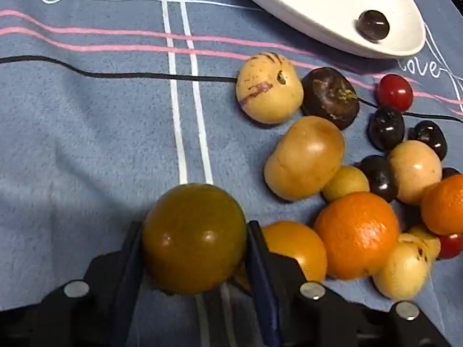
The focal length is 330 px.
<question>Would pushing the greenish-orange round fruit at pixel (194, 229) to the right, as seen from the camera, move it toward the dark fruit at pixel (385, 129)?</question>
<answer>yes</answer>
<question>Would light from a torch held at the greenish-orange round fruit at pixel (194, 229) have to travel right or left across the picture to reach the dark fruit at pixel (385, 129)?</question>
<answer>right</answer>
